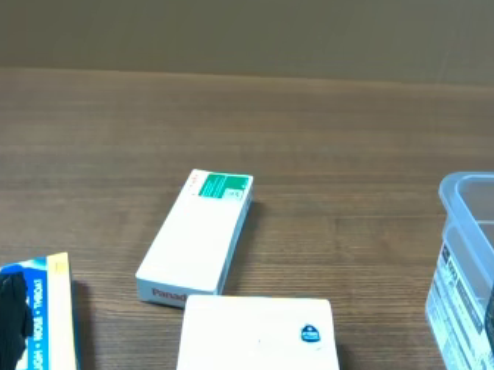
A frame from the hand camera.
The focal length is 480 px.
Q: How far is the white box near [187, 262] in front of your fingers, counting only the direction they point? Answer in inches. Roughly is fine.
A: Estimated 6 in.
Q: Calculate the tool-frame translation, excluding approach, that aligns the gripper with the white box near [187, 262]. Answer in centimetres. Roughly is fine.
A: Go 5 cm left and 14 cm down.
